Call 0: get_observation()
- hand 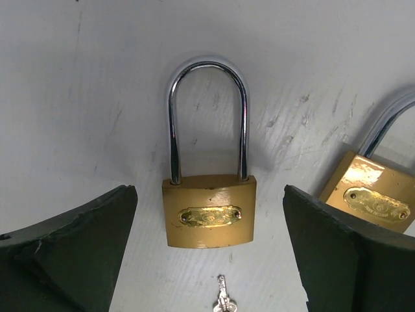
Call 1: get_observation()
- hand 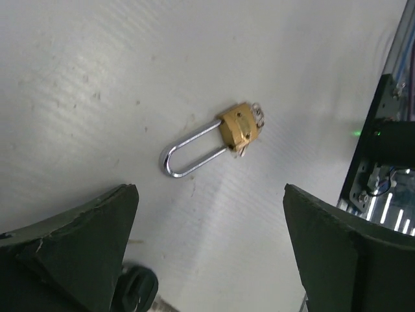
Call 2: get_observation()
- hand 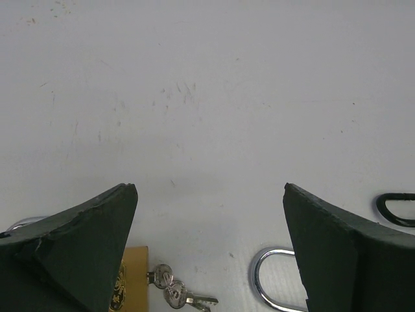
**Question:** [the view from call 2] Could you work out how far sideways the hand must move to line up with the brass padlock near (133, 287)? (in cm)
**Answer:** left by 5.9cm

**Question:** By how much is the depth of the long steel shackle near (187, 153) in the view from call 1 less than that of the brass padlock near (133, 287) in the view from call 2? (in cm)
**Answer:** 3.0cm

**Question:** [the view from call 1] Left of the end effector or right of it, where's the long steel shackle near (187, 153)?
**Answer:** left

